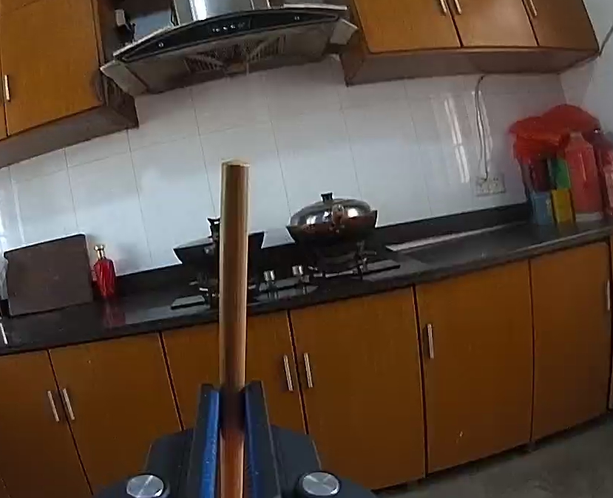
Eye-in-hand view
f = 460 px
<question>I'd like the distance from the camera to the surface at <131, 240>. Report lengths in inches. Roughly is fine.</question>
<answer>71 in.</answer>
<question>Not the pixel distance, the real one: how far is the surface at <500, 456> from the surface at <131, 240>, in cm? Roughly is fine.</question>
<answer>172 cm.</answer>
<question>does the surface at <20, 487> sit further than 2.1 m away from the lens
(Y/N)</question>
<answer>N.</answer>
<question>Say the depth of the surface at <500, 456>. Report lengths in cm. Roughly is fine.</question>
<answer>148 cm.</answer>
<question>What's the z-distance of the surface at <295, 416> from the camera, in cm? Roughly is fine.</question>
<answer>133 cm.</answer>
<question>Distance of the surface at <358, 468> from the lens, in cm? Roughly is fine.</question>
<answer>137 cm.</answer>
